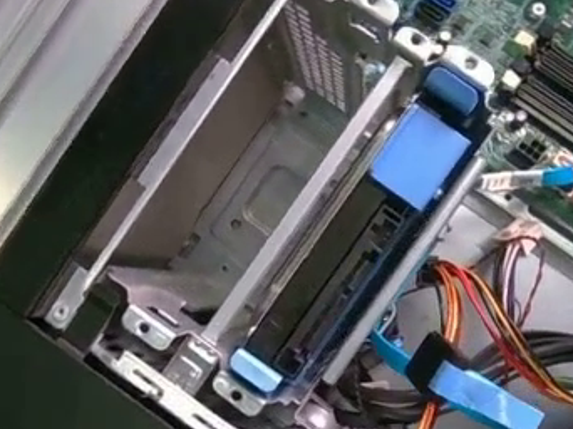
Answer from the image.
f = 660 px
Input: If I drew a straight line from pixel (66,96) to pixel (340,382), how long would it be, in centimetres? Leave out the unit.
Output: 23
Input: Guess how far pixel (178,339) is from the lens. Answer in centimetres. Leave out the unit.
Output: 21
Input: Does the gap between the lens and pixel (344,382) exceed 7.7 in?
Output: Yep.
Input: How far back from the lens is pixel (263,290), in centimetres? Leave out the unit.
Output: 22
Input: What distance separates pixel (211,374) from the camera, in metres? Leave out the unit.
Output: 0.21
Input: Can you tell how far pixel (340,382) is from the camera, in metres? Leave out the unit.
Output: 0.30
